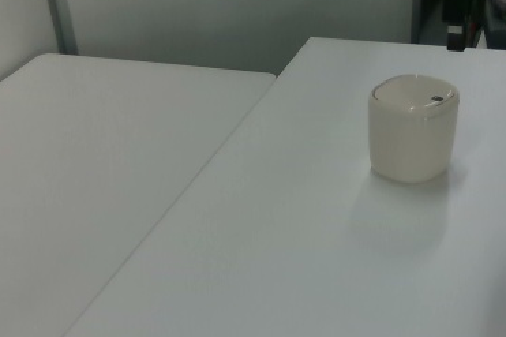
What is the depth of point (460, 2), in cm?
94.6
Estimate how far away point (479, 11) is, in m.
1.06
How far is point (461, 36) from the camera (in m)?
0.99
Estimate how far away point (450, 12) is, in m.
0.98
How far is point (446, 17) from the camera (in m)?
0.96
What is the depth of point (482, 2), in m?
1.05
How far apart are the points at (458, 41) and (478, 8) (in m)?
0.10
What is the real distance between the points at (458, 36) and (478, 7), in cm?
10.0
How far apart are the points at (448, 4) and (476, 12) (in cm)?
12.9
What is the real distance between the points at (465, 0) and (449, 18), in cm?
2.8
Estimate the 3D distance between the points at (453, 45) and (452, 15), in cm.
4.6
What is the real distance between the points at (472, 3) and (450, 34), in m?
0.04
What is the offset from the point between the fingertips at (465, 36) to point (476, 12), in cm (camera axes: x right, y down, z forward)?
1.9, -3.6, 2.2
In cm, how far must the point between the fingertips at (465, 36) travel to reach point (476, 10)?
4.7
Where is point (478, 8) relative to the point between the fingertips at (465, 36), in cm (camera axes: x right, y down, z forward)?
2.0, -4.0, 1.8
